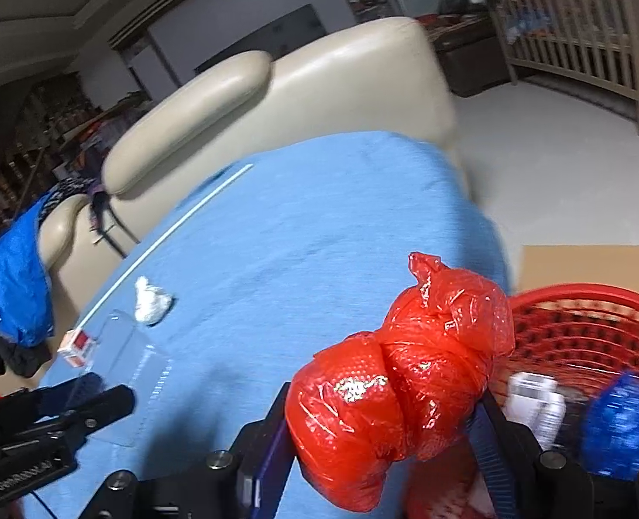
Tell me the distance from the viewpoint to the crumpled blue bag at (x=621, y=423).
15.4 centimetres
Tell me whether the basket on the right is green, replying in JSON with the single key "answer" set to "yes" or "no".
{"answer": "no"}
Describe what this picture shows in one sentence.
A black gripper holds a knotted red plastic bag in front of a blue-covered surface, with a cream sofa behind and a red basket to the right.
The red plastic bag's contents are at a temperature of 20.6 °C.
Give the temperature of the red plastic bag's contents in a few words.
20.6 °C
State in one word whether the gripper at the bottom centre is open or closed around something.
Closed
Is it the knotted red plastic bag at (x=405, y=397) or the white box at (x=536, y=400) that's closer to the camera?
The knotted red plastic bag
